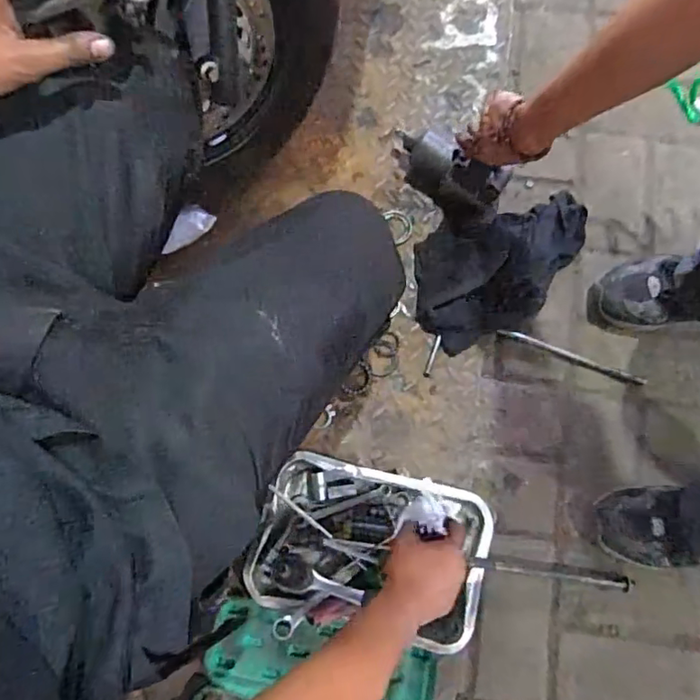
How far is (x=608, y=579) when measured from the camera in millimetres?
733

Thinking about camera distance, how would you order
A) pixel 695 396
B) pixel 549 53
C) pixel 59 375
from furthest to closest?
pixel 549 53
pixel 695 396
pixel 59 375

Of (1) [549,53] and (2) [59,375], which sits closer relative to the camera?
(2) [59,375]

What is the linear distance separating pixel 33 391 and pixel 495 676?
67.4 centimetres

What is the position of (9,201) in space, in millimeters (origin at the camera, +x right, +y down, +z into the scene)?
(-279, -121, 445)

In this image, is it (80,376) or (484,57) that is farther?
(484,57)

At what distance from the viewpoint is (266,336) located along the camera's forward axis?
47.2cm

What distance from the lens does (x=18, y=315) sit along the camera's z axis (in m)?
0.406

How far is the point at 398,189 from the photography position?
2.856ft

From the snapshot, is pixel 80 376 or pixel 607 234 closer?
pixel 80 376

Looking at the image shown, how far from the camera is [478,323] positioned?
0.802 m

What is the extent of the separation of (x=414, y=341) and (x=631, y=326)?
0.318m

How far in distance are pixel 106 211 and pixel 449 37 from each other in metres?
0.708

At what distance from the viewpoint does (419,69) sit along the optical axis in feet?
2.943

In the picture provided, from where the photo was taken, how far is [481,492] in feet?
2.494

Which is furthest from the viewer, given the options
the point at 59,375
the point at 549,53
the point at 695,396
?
the point at 549,53

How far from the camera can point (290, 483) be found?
0.753m

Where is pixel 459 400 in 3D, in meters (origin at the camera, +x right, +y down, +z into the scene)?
(0.162, 0.075, 0.802)

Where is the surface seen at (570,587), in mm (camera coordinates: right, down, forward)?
(299, 322, 737)

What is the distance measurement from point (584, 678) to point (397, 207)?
2.346 feet

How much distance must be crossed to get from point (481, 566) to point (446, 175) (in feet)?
1.832

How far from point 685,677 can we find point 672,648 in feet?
0.133

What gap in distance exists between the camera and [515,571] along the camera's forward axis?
2.350 feet
